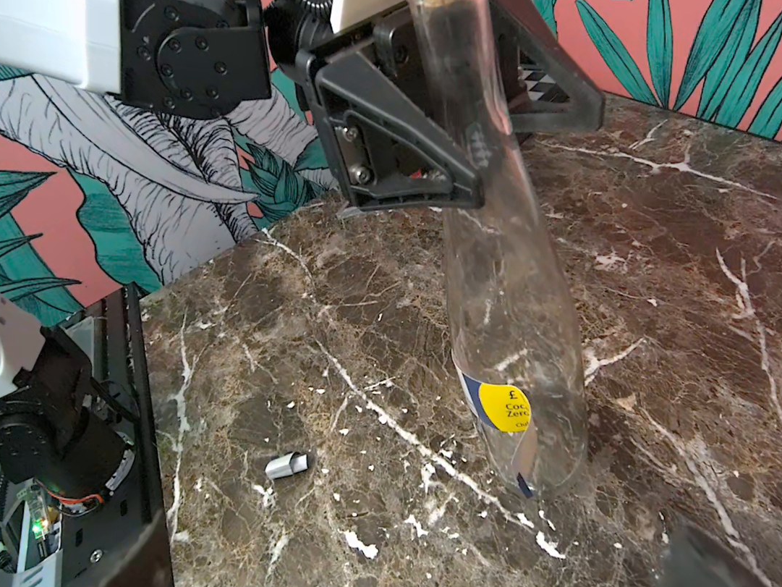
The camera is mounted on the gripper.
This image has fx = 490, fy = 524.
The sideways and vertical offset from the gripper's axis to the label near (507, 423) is 2.0 in to the right and 3.9 in down.
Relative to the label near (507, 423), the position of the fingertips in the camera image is lower.
